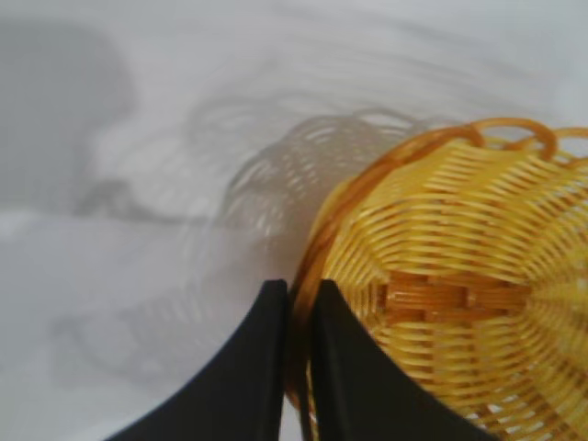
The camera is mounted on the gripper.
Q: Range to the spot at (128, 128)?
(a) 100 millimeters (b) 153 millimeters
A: (b) 153 millimeters
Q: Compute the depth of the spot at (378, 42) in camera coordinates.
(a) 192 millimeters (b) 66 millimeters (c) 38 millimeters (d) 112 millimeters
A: (a) 192 millimeters
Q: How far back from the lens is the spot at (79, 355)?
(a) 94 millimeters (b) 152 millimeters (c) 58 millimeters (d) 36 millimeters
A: (b) 152 millimeters
